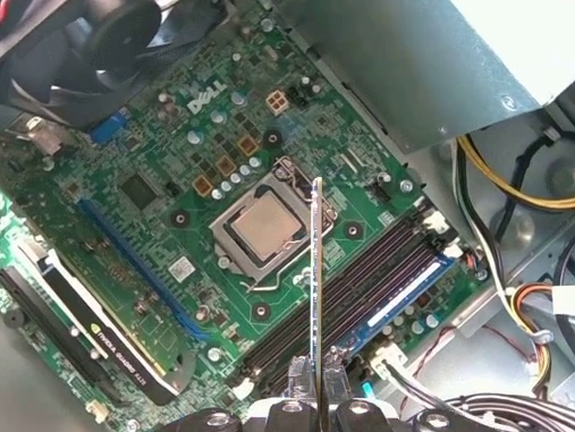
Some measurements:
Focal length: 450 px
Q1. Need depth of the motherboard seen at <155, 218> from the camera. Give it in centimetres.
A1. approximately 27.6 cm

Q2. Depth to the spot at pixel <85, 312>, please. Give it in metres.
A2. approximately 0.207 m

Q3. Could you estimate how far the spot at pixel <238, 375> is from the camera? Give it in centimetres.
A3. approximately 26.4 cm

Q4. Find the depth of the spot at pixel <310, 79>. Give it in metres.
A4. approximately 0.276 m

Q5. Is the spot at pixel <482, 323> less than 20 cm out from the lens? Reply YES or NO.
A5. NO

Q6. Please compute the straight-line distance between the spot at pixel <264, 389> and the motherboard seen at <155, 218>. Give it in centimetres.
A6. approximately 12.2 cm

